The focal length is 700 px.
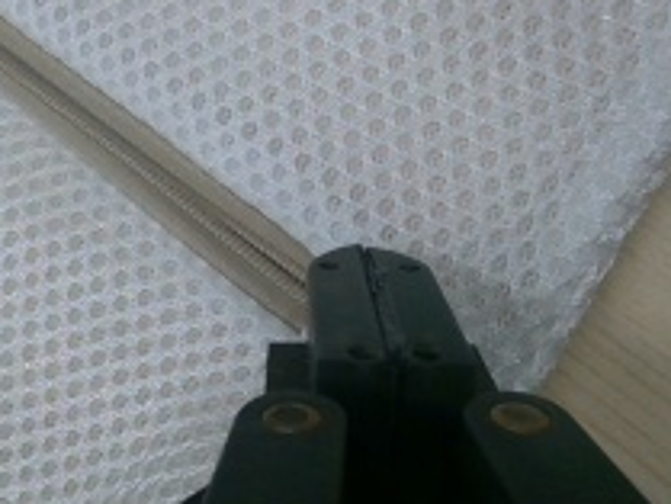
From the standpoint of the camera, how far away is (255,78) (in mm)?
122

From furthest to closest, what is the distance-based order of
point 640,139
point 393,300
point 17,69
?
point 17,69 → point 640,139 → point 393,300

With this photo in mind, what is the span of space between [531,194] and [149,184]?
6.9cm

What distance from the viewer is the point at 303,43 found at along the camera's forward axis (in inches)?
4.72

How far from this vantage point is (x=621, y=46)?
10.6cm

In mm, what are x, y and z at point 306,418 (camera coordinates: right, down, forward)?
(-3, 16, 67)

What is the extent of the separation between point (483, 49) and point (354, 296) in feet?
0.170

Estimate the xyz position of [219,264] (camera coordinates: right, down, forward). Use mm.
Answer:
(-19, 2, 113)

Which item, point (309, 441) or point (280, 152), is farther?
point (280, 152)

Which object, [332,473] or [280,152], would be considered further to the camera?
[280,152]

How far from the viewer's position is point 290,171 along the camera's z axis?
0.113 m

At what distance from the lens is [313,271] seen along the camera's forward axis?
0.089 m

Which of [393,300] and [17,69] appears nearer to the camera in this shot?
[393,300]

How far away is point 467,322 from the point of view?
0.095m

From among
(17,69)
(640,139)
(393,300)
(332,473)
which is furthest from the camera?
(17,69)

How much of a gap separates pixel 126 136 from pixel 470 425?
0.091m

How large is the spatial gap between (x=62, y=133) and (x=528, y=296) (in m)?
0.093

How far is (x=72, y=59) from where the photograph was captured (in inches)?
5.25

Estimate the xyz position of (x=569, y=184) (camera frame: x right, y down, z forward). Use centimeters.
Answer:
(3.4, -1.0, 10.4)

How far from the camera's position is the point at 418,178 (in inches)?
3.89

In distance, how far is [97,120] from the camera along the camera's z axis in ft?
0.434

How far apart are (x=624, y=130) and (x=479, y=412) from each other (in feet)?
0.188
